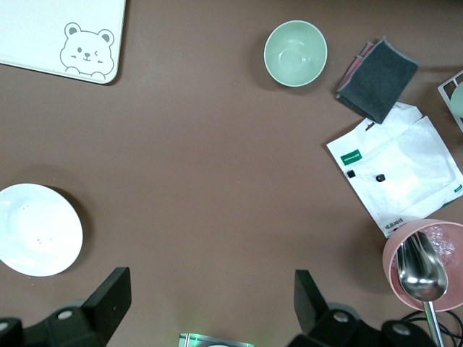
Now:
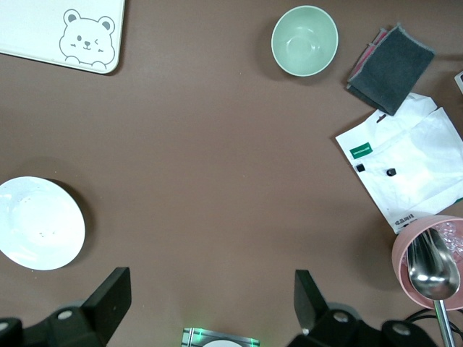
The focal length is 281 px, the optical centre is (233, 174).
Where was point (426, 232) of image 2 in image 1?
[415, 235]
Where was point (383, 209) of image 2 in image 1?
[374, 213]
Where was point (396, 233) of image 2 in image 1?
[386, 237]
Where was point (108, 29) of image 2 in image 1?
[107, 41]
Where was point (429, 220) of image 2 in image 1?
[417, 224]
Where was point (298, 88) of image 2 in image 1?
[290, 98]
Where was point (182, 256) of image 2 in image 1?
[178, 262]
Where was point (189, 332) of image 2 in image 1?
[185, 337]
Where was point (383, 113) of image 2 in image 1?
[372, 122]
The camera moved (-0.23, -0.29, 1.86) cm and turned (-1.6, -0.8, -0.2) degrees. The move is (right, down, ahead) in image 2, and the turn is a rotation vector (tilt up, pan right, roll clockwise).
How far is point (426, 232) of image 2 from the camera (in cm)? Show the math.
In image 1: (415, 235)
Lens distortion: small
Corrected for the turn = (415, 235) rotated by (1.6, 0.8, 0.2) degrees = (419, 228)
Parallax in x = 419 - 426 = -7 px, too small to triangulate
Depth by eye ≈ 56.9 cm
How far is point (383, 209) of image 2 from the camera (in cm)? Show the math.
In image 1: (374, 213)
Lens distortion: small
Corrected for the turn = (374, 213) rotated by (1.6, 0.8, 0.2) degrees = (378, 206)
Parallax in x = 378 - 383 = -5 px, too small to triangulate
Depth by eye ≈ 61.4 cm
